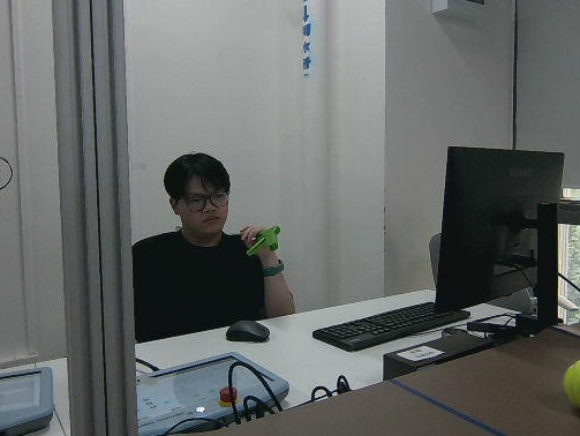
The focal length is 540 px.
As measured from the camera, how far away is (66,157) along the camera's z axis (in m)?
0.517

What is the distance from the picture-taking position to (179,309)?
1.549 m

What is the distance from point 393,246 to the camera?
2499 millimetres

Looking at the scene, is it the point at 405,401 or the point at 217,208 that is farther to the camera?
the point at 217,208

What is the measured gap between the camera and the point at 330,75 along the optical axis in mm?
2681

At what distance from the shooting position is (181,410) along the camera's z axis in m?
0.862

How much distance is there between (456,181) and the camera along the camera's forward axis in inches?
38.84

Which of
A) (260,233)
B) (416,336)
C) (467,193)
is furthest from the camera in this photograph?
(260,233)

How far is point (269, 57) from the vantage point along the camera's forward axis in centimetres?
281.4

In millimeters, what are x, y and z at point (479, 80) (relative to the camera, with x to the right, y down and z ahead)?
(988, -721, 2762)

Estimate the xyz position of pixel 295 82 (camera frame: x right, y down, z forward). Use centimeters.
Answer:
(3.2, -73.7, 290.4)

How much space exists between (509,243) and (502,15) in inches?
84.69

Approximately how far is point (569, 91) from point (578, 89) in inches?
1.83

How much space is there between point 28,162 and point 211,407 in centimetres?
179.5

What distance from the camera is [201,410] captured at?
85.8 centimetres

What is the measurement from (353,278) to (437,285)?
1.653m

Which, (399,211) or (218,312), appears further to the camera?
(399,211)

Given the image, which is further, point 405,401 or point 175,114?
point 175,114

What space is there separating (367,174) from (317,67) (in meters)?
0.589

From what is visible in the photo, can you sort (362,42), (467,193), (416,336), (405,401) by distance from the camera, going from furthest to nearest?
(362,42), (416,336), (467,193), (405,401)

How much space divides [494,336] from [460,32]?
1957 millimetres

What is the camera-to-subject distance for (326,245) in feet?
9.070

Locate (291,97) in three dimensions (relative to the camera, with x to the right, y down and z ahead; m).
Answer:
(0.007, -0.654, 2.901)
